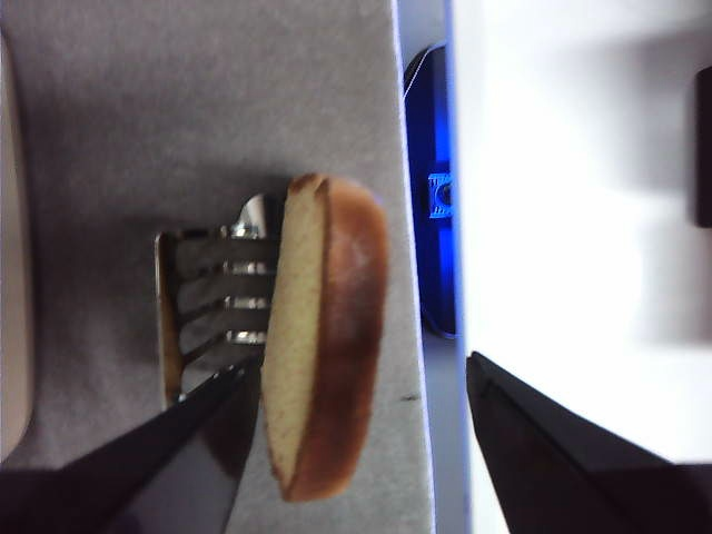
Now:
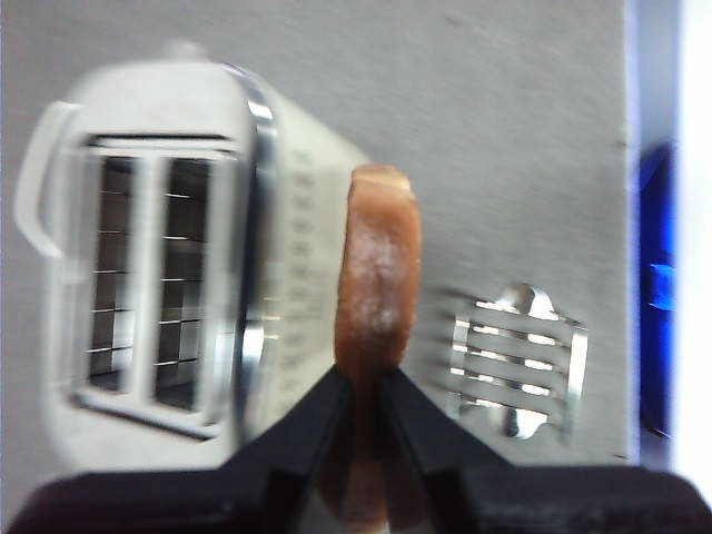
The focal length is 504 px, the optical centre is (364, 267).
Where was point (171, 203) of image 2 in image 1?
out of view
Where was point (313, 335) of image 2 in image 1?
out of view
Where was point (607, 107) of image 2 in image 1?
out of view
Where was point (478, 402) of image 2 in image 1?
hidden
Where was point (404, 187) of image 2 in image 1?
moved
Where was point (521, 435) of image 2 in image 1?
hidden
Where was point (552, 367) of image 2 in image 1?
hidden
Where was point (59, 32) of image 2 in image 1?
out of view
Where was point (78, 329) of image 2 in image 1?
out of view
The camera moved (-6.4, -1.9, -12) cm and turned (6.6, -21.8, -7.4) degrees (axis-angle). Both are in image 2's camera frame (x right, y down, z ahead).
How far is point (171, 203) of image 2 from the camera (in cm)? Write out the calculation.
In image 1: out of view, so can't triangulate
Depth ≈ 29.2 cm
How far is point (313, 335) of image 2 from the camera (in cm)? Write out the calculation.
In image 1: out of view, so can't triangulate
Depth ≈ 32.1 cm
